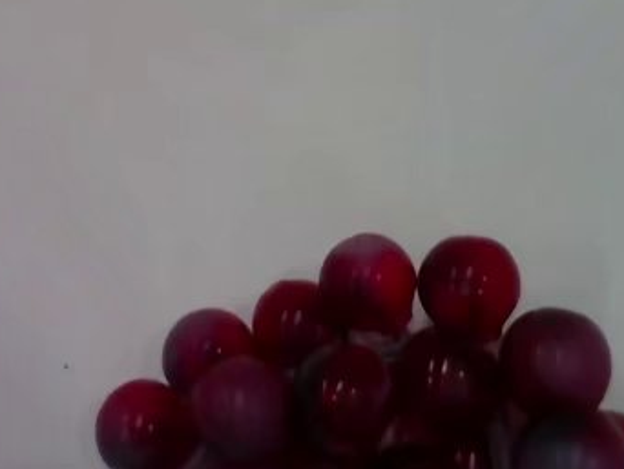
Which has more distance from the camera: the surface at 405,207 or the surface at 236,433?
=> The surface at 405,207.
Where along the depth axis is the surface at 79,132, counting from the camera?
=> Approx. 25.3cm.
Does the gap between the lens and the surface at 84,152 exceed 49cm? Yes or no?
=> No.
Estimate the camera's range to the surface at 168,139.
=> Approx. 25.2cm.
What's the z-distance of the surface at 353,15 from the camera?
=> Approx. 26.6cm.
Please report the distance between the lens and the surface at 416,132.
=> Approx. 25.1cm.
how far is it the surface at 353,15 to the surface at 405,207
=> Approx. 5.3cm.
